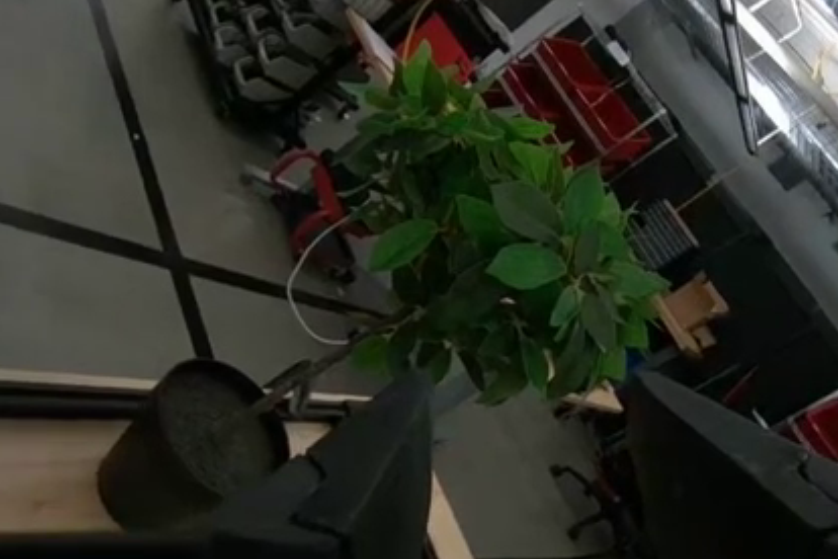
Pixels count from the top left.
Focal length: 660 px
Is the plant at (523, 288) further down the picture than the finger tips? No.
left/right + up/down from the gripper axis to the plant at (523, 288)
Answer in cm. Go 2cm right and 6cm down.
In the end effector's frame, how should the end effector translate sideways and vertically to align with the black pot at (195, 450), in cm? The gripper should go 21cm left and 20cm down.
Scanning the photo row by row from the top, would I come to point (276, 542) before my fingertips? No.
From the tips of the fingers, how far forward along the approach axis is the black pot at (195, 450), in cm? About 30cm along the axis.
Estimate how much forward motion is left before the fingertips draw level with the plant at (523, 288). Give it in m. 0.22m ahead.
